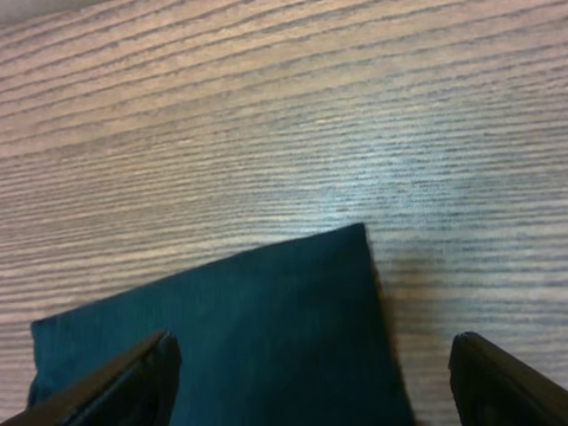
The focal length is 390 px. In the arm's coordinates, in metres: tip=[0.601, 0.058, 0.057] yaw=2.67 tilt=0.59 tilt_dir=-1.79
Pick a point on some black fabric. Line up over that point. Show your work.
Black fabric: at (271, 315)
Where the gripper would land: (337, 320)
Offset right in the picture: about -0.027 m
Offset up in the picture: about 0.002 m
Picture right, in the arm's axes = (cos(yaw), sin(yaw)) = (cos(2.67), sin(2.67)) = (-0.891, 0.454)
Picture up, in the arm's axes = (-sin(yaw), cos(yaw)) = (-0.454, -0.891)
Move = offset right * picture right + offset up * picture up = -0.027 * (-0.891, 0.454) + 0.002 * (-0.454, -0.891) = (0.023, -0.014) m
Goal = tip + move = (0.601, 0.058) + (0.023, -0.014) = (0.624, 0.044) m
Distance to move = sqrt(0.023^2 + (-0.014)^2) = 0.027 m
Lined up before moving (within 0.02 m)? 0.027 >= 0.02, so no
